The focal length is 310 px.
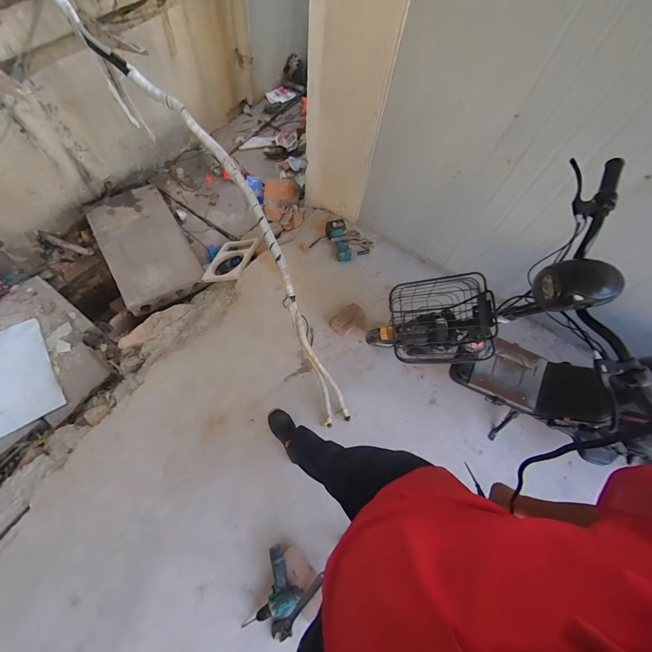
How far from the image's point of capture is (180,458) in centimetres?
142.5

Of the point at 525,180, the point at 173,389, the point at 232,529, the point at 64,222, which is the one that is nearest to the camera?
the point at 525,180

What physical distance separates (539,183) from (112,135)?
2.48 meters

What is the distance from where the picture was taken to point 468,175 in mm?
1377

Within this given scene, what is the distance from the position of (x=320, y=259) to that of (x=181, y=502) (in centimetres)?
140.2

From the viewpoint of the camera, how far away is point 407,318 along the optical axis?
1.21 meters

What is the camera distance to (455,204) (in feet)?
5.09

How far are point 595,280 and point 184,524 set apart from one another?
164.8 centimetres

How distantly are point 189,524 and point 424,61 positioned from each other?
2114 mm

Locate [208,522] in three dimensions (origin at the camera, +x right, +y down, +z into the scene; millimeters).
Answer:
(-504, 844, 1336)

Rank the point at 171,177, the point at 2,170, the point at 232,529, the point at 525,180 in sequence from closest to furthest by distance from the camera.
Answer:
the point at 525,180 < the point at 232,529 < the point at 2,170 < the point at 171,177

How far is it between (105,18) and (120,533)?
2669mm

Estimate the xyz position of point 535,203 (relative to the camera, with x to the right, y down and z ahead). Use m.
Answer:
(0.781, -0.454, 1.157)

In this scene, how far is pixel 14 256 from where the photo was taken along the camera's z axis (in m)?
2.01

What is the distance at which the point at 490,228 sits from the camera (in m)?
1.49

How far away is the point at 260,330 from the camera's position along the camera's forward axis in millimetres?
1676

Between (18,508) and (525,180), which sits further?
(18,508)

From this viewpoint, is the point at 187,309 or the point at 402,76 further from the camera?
the point at 187,309

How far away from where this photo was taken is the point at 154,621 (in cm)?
119.8

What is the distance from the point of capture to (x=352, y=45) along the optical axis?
51.34 inches

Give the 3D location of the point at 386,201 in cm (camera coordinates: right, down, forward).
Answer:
(35.4, -72.1, 180.6)

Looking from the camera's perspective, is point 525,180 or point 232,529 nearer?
point 525,180

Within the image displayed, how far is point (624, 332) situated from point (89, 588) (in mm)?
2461
